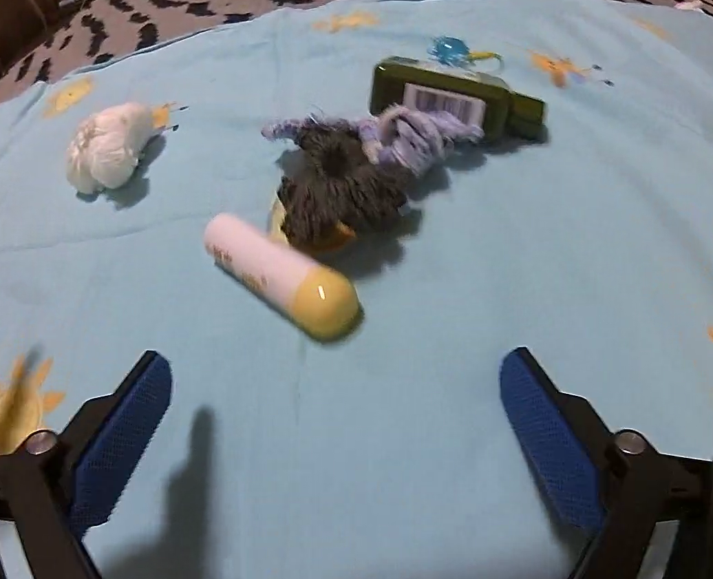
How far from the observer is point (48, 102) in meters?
0.332

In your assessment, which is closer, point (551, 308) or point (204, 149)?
point (551, 308)

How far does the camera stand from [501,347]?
12.5 cm

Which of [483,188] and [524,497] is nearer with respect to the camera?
[524,497]

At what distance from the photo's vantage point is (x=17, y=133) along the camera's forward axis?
305 mm

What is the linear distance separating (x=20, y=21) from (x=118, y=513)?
1758mm

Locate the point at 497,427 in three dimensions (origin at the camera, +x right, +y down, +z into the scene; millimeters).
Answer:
(39, 39, 110)

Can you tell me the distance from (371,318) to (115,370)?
0.099m

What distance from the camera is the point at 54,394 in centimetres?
13.7

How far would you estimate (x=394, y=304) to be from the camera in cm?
14.2

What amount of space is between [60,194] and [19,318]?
0.327ft

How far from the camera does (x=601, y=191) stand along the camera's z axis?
153 millimetres

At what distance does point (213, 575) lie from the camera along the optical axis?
9.5cm

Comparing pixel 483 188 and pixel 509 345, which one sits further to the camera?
pixel 483 188

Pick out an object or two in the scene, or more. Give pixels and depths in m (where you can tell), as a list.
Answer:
- barcode [455,102]: 0.167 m
- white crumpled wad [105,146]: 0.195 m
- yellow cap [326,303]: 0.133 m
- dark grey fuzzy ring [340,186]
- lilac knotted cord [409,135]

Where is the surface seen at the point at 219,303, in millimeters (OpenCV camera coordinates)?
(-52, 6, 154)

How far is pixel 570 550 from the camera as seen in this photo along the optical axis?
0.277ft

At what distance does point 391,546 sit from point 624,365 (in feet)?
0.278
